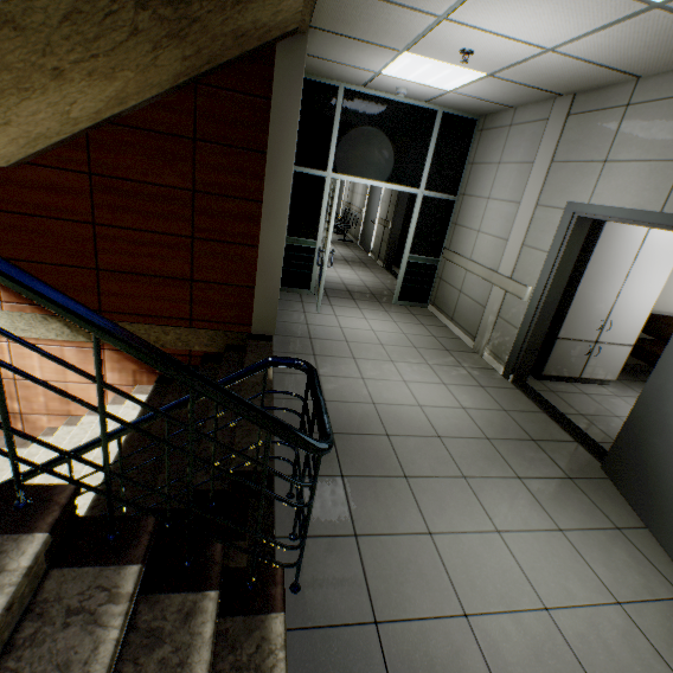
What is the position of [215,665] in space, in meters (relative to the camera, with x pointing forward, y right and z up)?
(1.49, -0.47, -1.29)

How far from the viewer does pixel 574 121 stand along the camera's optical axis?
4180 mm

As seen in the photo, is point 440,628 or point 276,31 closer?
point 440,628

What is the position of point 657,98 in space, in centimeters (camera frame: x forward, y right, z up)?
(328, 280, 208)

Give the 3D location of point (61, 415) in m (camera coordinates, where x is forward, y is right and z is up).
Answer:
(4.95, -3.56, -1.02)

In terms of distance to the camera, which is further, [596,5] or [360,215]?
[360,215]

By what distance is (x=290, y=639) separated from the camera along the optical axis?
177cm

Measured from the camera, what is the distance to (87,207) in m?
4.05

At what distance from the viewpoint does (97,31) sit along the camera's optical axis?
207 cm

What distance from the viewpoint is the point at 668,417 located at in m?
2.76

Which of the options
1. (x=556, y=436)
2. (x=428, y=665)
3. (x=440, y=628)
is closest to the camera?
(x=428, y=665)

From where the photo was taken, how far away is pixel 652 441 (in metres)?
2.87

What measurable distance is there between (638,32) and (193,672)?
444cm

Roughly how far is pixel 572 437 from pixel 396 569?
264 centimetres

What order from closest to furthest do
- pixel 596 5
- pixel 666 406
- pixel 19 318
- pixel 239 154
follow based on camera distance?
pixel 596 5
pixel 666 406
pixel 239 154
pixel 19 318

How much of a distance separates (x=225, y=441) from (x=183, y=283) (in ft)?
7.19

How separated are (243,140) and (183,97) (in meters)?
0.66

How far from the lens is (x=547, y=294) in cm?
435

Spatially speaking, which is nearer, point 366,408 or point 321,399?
point 321,399

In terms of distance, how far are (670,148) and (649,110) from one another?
479mm

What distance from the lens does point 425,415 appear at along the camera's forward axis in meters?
3.76

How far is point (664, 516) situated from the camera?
2643mm

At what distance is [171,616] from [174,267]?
3.72 metres
